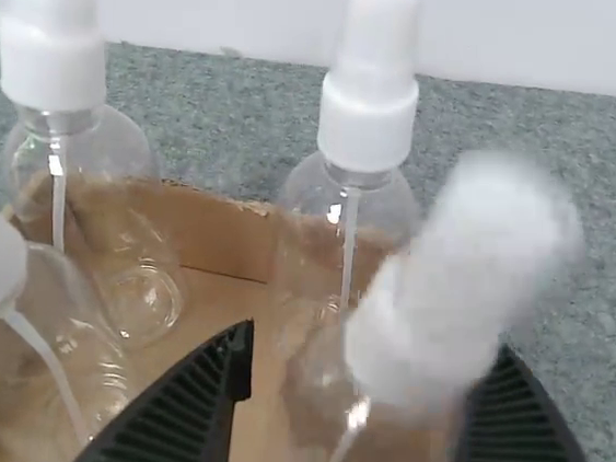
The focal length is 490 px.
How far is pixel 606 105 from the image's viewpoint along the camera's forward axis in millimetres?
421

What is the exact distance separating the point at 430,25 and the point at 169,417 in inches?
14.89

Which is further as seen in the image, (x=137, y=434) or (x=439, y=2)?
(x=439, y=2)

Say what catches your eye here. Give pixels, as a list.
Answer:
- capped bottle (437, 337)

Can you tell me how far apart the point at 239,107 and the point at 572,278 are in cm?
26.7

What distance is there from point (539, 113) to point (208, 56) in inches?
11.02

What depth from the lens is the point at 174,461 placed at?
0.08 m

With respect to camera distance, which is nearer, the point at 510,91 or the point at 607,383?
the point at 607,383

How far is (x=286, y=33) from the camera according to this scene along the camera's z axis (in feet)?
1.31

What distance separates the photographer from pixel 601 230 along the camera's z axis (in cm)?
33.2

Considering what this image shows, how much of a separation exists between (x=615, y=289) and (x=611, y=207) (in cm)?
7.6

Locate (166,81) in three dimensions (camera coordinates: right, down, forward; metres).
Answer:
(-0.113, -0.120, 0.401)

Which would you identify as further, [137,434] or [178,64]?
[178,64]

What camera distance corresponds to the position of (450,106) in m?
0.41

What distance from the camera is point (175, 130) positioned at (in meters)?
0.37

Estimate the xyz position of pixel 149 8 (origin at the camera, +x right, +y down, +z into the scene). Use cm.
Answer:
(-12.4, -17.4, 39.2)

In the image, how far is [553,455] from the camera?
3.15 inches

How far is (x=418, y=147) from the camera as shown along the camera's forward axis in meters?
0.38
